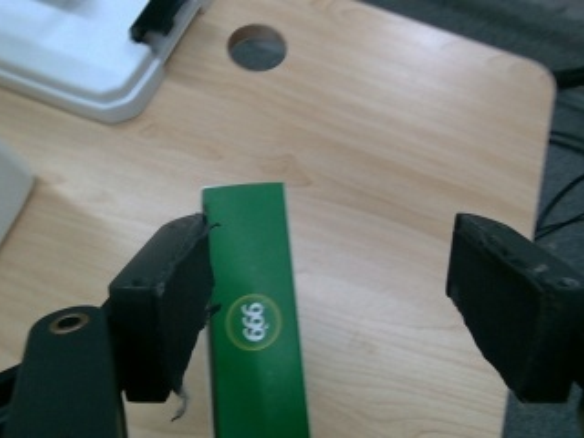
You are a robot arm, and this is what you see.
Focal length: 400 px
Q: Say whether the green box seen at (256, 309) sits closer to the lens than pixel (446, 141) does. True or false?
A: true
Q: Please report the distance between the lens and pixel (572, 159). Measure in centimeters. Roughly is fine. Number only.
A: 106
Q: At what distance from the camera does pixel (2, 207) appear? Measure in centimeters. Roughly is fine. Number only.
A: 25
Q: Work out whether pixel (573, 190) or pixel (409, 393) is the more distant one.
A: pixel (573, 190)
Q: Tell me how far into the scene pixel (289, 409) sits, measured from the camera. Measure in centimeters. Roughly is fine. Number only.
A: 11
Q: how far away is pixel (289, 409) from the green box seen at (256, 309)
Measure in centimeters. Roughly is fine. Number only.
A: 3
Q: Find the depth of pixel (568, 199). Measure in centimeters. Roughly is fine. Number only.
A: 102
